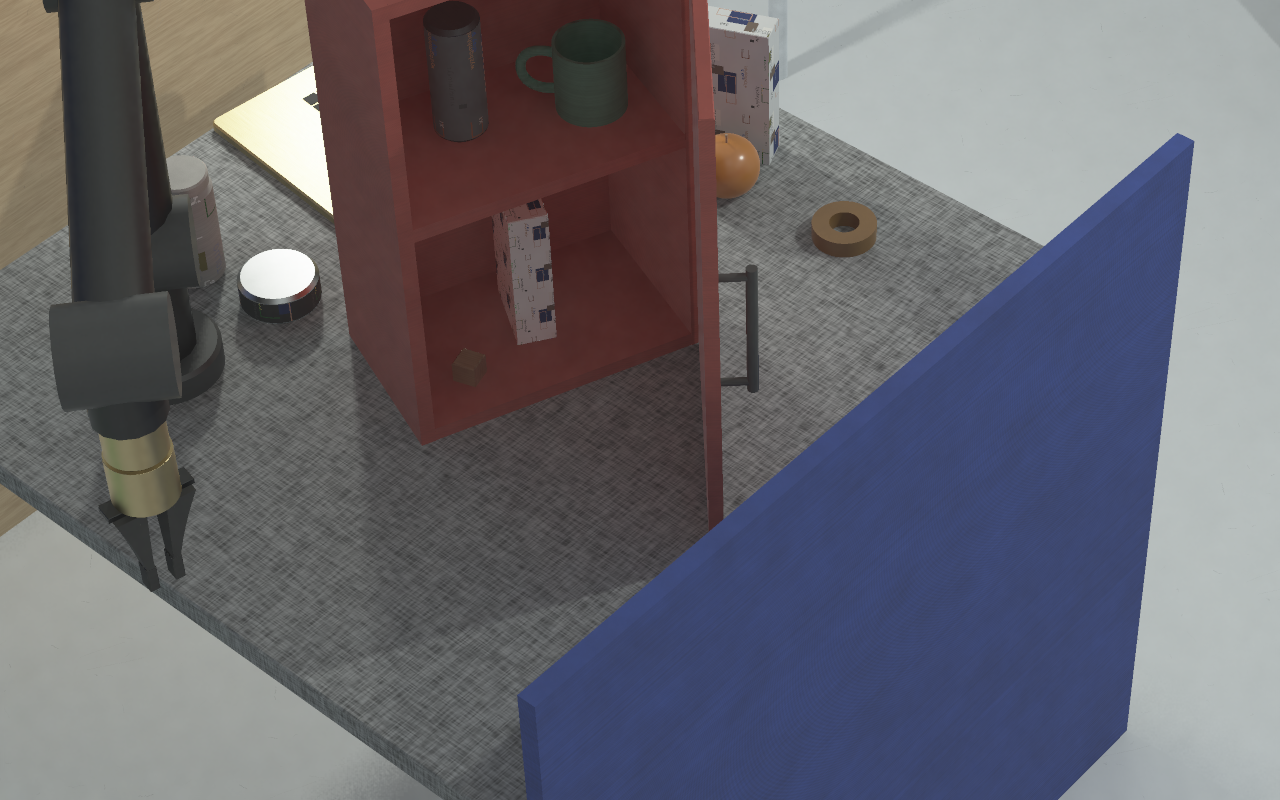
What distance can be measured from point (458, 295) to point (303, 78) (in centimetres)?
41.5

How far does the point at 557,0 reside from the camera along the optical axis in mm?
3070

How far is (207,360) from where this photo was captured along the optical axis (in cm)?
315.3

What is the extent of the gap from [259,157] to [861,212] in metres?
0.657

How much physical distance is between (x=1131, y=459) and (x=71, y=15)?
120.6 cm

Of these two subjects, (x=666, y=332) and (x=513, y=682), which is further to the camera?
(x=666, y=332)

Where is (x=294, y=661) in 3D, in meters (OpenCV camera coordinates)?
(-0.319, 0.241, 2.909)

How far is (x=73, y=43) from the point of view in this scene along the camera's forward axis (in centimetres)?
280.8

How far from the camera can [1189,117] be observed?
4483 mm

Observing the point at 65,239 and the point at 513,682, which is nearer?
the point at 513,682

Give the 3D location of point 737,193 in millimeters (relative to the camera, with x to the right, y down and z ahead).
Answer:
(103, -218, 3331)

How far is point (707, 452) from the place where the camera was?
2.884m

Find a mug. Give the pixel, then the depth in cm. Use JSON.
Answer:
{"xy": [583, 72], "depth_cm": 297.1}

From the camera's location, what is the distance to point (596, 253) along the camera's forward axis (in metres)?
3.277

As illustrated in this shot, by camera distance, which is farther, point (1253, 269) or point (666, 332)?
point (1253, 269)

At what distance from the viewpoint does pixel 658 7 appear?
2.952 meters

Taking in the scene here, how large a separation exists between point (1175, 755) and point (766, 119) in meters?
0.913

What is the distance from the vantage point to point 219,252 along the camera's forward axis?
3.267m
